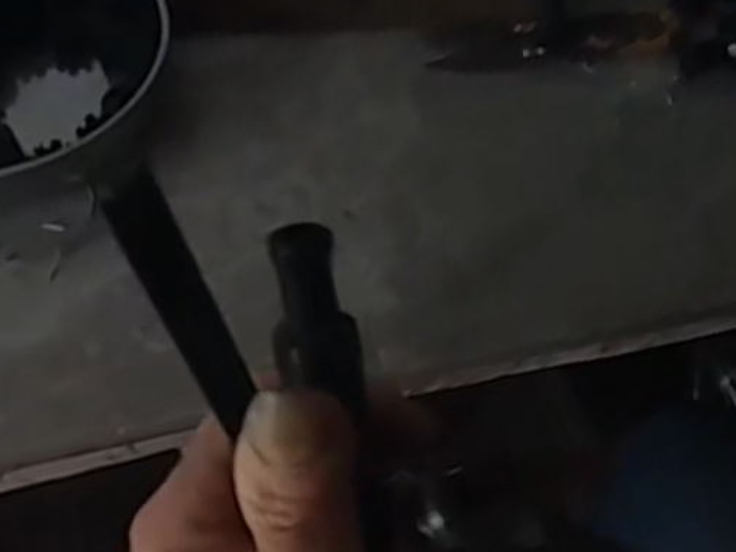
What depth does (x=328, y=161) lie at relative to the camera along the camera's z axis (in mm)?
405

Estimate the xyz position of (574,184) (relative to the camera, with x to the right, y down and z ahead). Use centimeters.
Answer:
(8.9, -3.9, 39.7)

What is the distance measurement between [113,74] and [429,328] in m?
0.196

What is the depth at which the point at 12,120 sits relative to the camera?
1.419 ft

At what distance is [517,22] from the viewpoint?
43.7cm

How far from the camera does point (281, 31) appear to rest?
443mm

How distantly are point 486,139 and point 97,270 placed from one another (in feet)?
0.553

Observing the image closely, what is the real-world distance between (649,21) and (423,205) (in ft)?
0.480

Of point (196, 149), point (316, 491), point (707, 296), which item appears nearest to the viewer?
point (316, 491)

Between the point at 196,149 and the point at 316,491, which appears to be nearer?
the point at 316,491

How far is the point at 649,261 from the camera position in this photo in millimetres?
378

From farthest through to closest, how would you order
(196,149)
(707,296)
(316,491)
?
(196,149)
(707,296)
(316,491)

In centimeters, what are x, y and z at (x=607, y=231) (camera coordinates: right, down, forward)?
(10.0, -1.9, 38.6)

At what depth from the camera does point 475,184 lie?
396mm

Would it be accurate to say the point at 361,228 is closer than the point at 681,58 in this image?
Yes

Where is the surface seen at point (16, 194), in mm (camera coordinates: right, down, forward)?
(-138, -31, 393)

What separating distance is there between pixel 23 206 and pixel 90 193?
0.026 metres

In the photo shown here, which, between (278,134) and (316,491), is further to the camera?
(278,134)

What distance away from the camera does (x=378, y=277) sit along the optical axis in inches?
14.63

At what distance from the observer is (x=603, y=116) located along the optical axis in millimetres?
415

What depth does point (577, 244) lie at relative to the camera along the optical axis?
0.382 m

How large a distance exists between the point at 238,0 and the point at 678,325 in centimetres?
24.2

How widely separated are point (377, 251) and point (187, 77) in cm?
12.0
